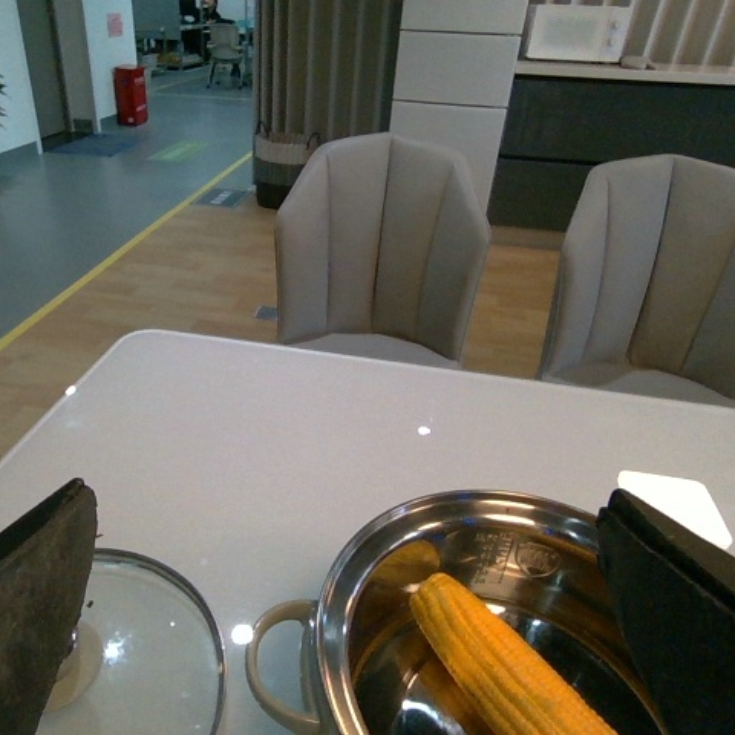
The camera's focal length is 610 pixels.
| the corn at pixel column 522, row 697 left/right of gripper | Right |
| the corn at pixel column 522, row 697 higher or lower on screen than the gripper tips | Lower |
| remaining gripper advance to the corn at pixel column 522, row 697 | 120mm |
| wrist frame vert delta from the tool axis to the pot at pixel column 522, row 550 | Down by 224mm |
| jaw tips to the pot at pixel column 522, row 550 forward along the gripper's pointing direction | 205mm |
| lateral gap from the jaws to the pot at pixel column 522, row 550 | Right by 143mm |
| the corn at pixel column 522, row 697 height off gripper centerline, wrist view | Down by 247mm |
